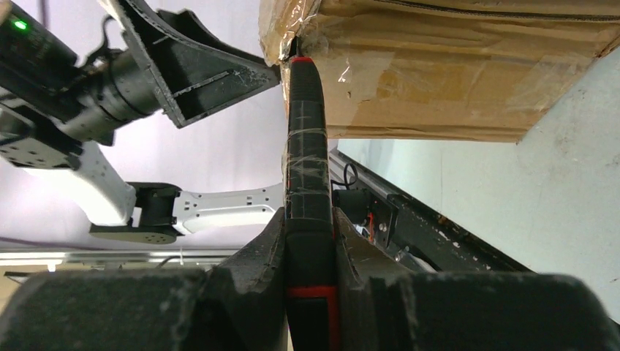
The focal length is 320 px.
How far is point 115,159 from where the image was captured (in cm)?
74.5

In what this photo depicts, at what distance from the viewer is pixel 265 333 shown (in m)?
0.06

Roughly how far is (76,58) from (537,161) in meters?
0.40

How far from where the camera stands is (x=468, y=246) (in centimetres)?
33.2

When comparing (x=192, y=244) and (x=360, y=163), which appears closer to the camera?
(x=360, y=163)

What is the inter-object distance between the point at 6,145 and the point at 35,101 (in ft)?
0.23

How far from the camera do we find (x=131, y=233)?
0.49 metres

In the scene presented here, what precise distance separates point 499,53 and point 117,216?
0.50 m

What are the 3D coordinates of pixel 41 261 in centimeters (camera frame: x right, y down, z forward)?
(-65.7, 20.7, 75.3)

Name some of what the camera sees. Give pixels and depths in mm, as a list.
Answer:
- red-black cutter [305,124]: 128 mm

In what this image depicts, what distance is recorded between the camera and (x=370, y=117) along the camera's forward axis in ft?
0.74

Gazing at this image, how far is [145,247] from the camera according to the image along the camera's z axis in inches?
31.89

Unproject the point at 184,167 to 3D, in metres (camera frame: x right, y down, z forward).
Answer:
(-0.322, -0.020, 0.789)

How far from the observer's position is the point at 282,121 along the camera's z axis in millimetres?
818

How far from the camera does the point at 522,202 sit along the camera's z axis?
0.890 feet

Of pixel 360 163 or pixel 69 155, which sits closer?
pixel 69 155

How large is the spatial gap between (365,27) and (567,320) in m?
0.17

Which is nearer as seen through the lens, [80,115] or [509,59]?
[509,59]
